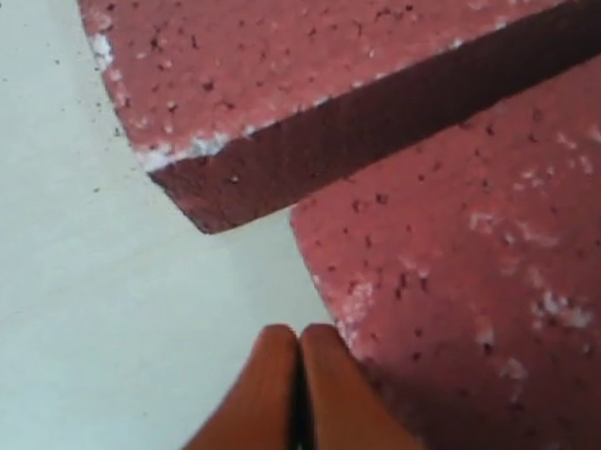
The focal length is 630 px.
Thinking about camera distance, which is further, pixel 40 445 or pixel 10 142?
pixel 10 142

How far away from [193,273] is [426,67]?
0.078 meters

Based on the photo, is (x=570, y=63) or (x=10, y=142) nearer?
(x=570, y=63)

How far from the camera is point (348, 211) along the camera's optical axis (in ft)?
0.340

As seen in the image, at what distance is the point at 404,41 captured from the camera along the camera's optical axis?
11.8 cm

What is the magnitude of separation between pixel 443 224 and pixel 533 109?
26 mm

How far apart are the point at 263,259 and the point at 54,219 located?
58mm

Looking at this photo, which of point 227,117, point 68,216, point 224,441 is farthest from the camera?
point 68,216

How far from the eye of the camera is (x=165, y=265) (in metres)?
0.163

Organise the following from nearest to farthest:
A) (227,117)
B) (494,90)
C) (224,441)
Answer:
(224,441) < (227,117) < (494,90)

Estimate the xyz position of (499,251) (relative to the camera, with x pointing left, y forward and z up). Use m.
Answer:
(-0.031, 0.098, -0.004)

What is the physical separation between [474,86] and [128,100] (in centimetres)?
7.3

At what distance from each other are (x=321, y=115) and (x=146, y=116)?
3.3cm

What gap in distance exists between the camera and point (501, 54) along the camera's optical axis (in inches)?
5.03

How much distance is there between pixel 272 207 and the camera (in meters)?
0.160

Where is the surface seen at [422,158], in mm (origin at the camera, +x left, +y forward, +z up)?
(-20, 105, 11)

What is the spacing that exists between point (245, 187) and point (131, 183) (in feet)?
0.145

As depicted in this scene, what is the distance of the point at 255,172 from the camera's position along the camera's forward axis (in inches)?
5.31

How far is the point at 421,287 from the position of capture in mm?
98

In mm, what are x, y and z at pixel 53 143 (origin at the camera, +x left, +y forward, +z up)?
(69, 175, 23)

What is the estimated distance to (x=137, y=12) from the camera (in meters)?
0.125

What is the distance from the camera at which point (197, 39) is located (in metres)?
0.122

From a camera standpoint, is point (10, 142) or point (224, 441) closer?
point (224, 441)
